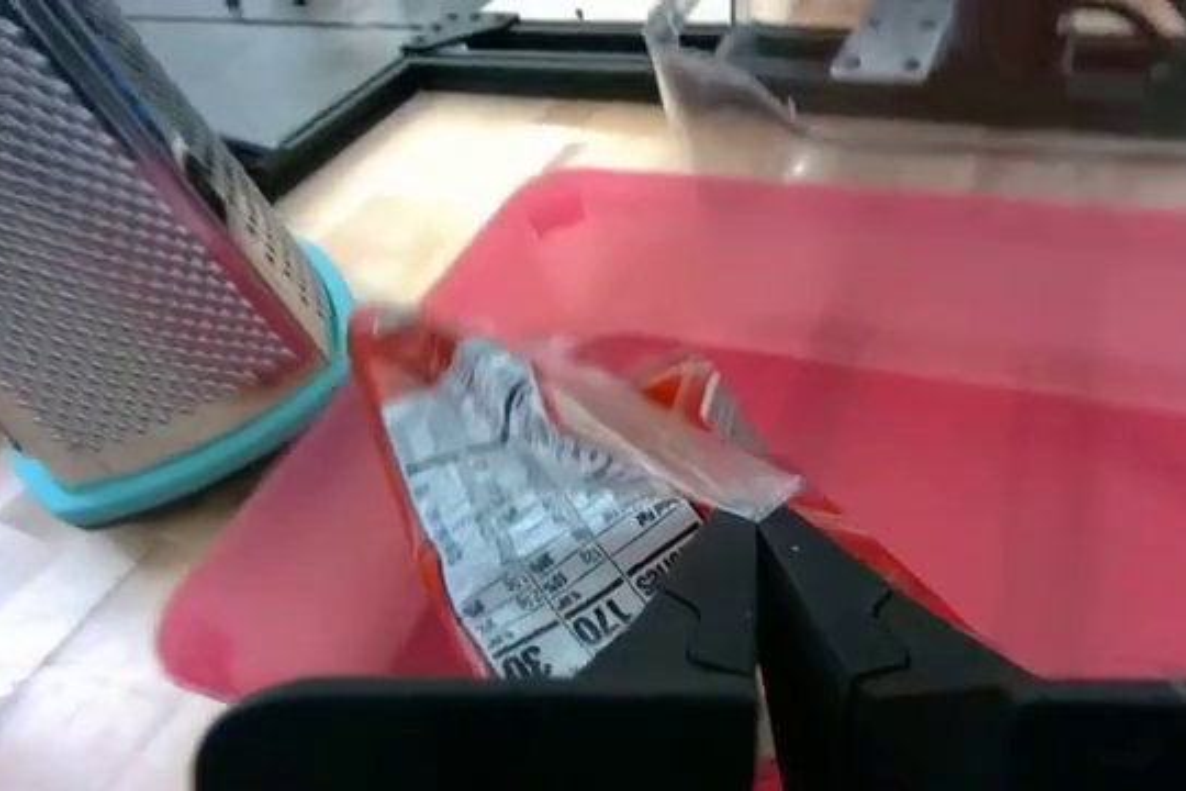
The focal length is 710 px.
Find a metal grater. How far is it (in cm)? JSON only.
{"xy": [132, 286], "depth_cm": 20.2}
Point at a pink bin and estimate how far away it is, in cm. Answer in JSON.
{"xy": [1035, 350], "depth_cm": 21.8}
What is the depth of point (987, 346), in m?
0.223
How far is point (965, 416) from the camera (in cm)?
22.9
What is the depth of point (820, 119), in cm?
38.0
